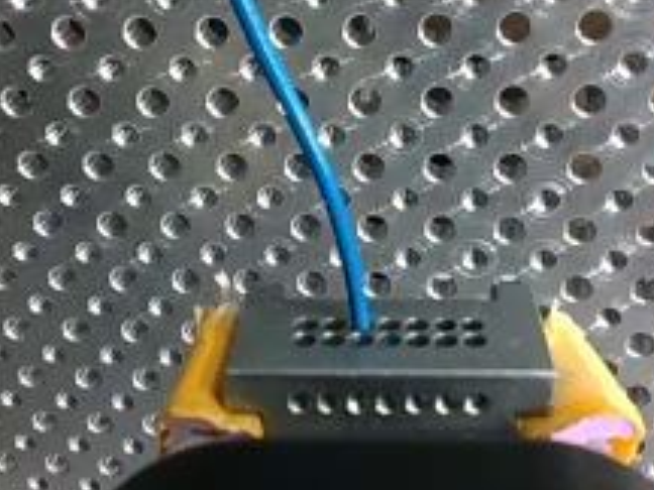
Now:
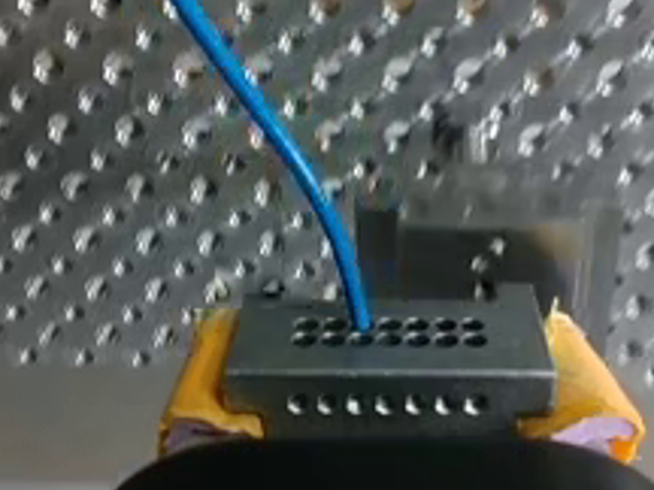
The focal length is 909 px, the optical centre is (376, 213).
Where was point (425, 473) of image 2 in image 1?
on the gripper
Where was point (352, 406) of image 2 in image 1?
moved
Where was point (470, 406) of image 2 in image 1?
moved
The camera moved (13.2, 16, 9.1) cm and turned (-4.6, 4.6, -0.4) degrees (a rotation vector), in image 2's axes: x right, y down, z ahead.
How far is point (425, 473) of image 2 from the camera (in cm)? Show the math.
In image 1: it moves with the camera, so can't triangulate
Depth ≈ 8.3 cm
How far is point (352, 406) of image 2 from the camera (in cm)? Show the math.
In image 1: it moved, so can't triangulate
Depth ≈ 11.2 cm
